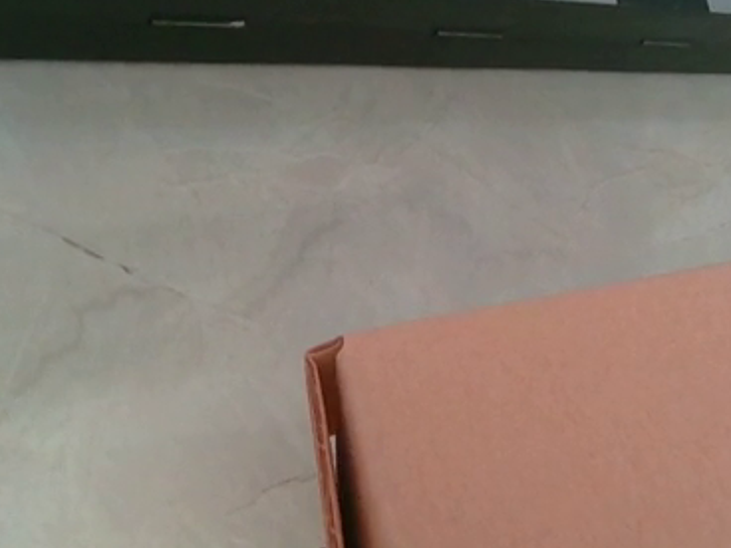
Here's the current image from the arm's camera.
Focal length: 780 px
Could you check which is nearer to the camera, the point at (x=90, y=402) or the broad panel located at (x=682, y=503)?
the broad panel located at (x=682, y=503)

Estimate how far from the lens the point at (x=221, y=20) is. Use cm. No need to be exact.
19 cm

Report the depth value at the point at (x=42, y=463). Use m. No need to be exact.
0.17 m

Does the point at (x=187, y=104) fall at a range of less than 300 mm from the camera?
yep

